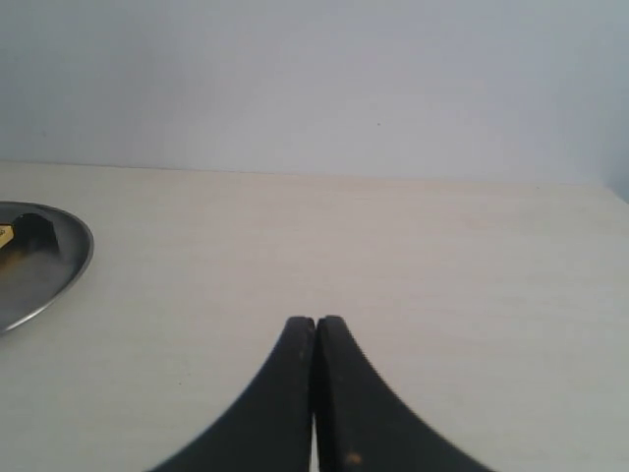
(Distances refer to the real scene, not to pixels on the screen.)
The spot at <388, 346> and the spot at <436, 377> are 45 mm apart.
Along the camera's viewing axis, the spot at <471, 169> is 691 mm out.
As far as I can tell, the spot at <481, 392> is 364 mm from the camera.
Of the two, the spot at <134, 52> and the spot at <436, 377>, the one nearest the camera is the spot at <436, 377>.
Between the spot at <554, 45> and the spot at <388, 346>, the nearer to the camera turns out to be the spot at <388, 346>.
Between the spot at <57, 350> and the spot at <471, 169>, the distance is 553 mm.
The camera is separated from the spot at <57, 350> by 377 mm.
